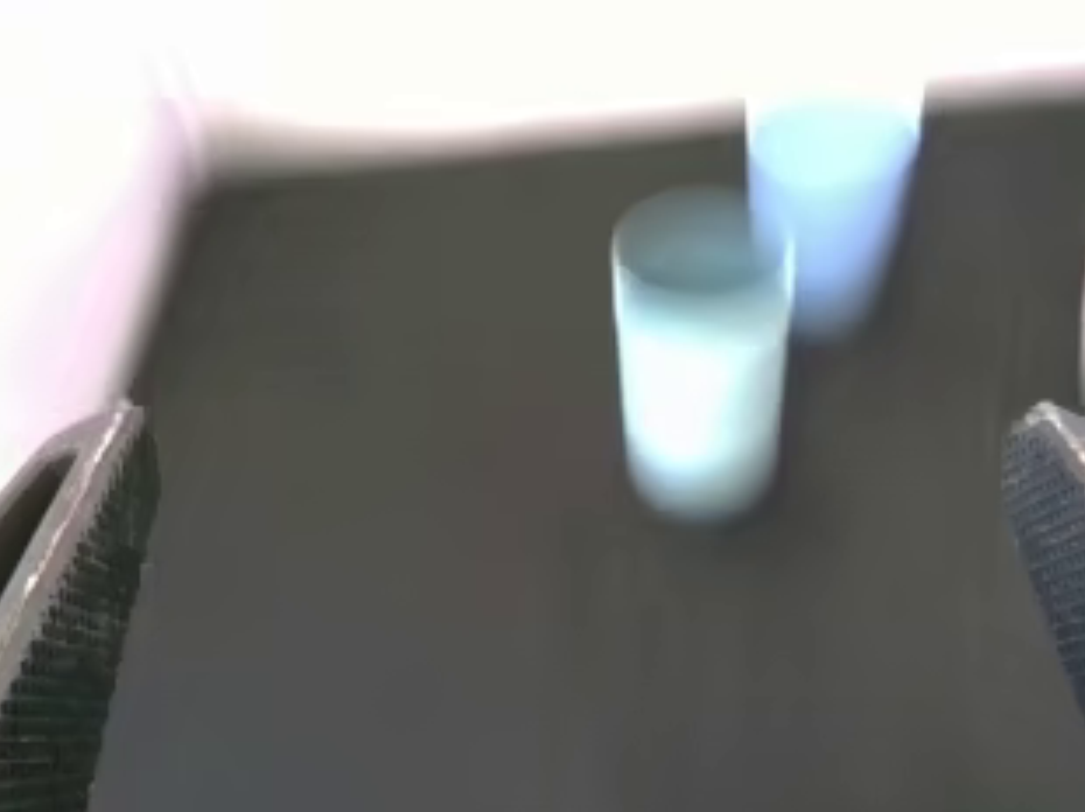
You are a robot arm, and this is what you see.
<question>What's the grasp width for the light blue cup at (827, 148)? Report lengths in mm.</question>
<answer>65 millimeters</answer>
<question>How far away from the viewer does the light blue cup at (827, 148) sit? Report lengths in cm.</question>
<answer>52.4 centimeters</answer>
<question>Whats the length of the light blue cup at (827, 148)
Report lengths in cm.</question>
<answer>11.2 centimeters</answer>
